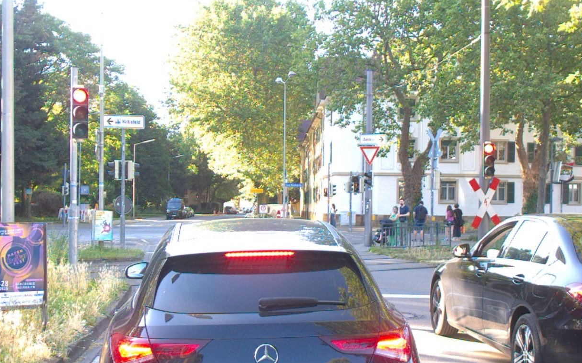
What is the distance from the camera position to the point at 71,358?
7313 millimetres

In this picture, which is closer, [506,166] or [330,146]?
[506,166]

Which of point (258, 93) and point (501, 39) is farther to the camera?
point (258, 93)

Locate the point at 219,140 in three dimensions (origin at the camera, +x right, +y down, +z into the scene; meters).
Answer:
(-6.27, -3.40, 67.05)

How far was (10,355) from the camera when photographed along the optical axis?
6196mm

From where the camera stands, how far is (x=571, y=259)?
6.03 metres

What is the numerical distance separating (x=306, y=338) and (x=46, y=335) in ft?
15.2

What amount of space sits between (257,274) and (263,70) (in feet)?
192

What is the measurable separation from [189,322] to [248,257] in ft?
1.75

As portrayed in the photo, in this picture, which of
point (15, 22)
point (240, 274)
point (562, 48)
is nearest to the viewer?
point (240, 274)

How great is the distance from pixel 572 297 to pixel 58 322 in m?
5.81

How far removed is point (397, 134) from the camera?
161ft

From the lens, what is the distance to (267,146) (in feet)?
207

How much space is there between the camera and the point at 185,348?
3583mm

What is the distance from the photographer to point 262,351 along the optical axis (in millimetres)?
3520

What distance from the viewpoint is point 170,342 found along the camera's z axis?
141 inches

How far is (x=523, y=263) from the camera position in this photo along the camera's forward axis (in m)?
6.74

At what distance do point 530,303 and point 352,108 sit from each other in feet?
141

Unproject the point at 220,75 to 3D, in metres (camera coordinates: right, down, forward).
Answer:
(-5.74, -8.15, 62.27)

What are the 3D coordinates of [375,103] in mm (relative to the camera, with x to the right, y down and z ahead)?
(5283, -4665, 49004)

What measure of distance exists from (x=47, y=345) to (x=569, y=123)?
33.9 m

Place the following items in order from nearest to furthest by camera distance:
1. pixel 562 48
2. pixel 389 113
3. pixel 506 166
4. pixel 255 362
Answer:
pixel 255 362
pixel 562 48
pixel 389 113
pixel 506 166

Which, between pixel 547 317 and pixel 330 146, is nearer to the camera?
pixel 547 317
